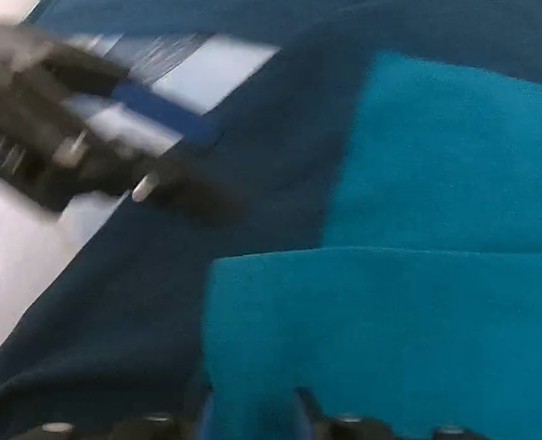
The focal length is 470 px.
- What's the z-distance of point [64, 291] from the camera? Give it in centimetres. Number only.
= 24.2
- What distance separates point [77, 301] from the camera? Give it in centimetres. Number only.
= 23.9
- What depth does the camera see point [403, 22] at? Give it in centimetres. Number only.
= 27.8
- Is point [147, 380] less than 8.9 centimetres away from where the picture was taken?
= no
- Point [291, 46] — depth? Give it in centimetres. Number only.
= 29.2
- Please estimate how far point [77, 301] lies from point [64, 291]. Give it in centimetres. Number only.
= 1.1
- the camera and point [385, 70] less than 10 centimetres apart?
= no
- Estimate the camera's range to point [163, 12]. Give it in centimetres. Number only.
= 39.4
